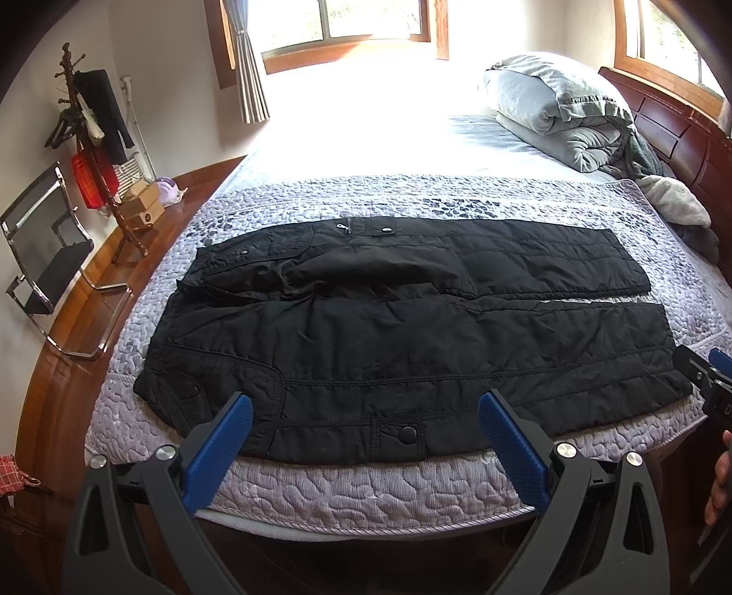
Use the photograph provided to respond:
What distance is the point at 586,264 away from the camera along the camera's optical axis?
411 millimetres

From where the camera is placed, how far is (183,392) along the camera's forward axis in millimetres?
300

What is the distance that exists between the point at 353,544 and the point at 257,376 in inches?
9.02

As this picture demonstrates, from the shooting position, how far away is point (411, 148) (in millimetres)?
852

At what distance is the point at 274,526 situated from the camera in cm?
23.3

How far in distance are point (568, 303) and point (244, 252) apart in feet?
1.83

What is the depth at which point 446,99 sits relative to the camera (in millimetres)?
1456

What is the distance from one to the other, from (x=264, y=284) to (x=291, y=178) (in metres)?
0.49

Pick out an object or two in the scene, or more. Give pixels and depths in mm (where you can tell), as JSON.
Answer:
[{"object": "wooden headboard", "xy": [686, 137]}, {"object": "coat stand", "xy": [75, 97]}, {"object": "bedspread", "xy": [366, 485], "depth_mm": 249}, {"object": "chair", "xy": [46, 256]}, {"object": "white fleece", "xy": [677, 202]}]

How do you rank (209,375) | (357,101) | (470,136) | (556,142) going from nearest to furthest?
(209,375) → (556,142) → (470,136) → (357,101)

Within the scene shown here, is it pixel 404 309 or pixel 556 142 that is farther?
pixel 556 142

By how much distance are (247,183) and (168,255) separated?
1.168ft

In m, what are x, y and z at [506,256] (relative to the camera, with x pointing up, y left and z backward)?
(0.094, -0.238, -0.428)

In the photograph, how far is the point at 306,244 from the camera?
17.72 inches

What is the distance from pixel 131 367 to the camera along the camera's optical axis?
1.113 ft

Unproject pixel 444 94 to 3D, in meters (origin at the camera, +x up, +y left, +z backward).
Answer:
(1.481, -0.530, -1.432)

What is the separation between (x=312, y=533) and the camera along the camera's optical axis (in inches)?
9.08
